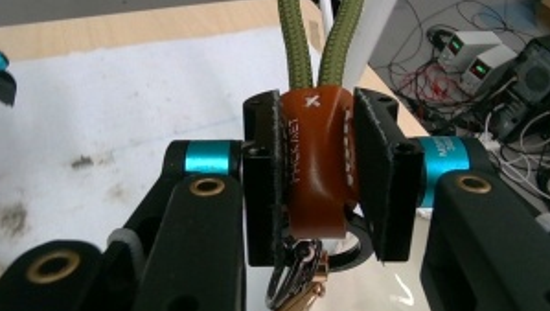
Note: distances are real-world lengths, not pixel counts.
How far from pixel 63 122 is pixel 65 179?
0.204 feet

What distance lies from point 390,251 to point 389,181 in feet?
0.06

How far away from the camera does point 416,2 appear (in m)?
1.95

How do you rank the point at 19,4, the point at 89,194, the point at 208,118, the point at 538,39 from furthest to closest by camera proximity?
the point at 19,4 > the point at 538,39 > the point at 208,118 > the point at 89,194

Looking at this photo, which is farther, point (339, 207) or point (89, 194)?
point (89, 194)

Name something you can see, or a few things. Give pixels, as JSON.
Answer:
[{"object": "keychain", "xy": [320, 65]}]

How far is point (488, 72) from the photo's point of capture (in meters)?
1.43

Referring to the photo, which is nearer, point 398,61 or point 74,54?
point 74,54

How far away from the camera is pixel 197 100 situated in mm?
406

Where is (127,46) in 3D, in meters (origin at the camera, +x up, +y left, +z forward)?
(0.117, 0.159, 0.432)

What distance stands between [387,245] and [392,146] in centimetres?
2.3

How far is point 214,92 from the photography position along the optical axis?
1.364ft

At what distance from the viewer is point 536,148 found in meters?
1.39

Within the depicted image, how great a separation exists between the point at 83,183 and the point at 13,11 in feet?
4.28

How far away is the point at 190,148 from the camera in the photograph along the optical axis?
0.10 m

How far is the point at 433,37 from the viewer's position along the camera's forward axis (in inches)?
67.99

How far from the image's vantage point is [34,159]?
1.085ft

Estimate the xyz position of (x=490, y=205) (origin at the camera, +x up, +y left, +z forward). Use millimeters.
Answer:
(-8, -37, 67)
